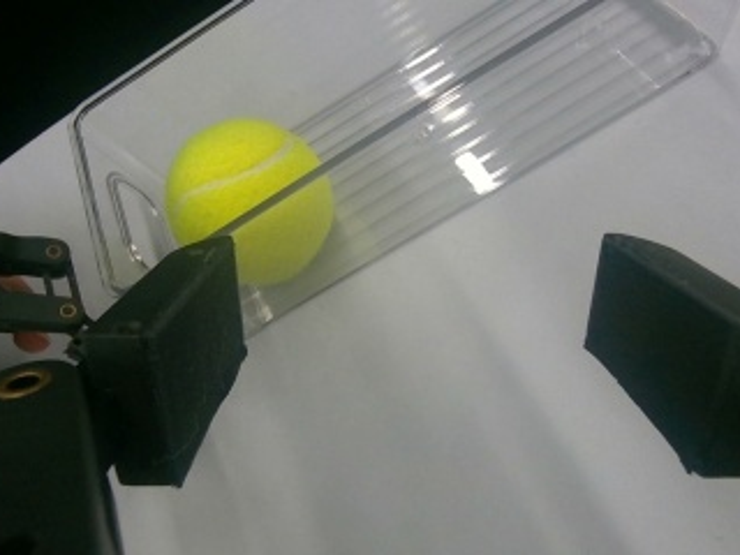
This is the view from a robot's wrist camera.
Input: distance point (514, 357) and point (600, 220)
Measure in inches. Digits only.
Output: 2.6
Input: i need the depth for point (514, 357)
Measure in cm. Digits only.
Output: 19.4
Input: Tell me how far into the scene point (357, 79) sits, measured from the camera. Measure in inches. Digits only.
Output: 10.6
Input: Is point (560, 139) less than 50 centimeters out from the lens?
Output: Yep
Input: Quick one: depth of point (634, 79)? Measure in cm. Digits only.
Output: 22.0
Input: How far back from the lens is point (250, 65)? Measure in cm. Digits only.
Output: 25.1
